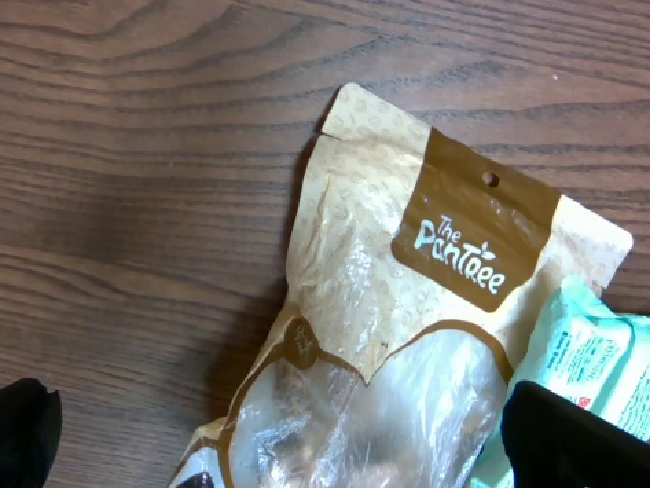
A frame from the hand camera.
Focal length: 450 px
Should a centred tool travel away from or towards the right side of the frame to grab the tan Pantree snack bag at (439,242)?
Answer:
towards
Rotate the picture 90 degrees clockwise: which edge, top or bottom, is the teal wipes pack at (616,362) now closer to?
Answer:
bottom
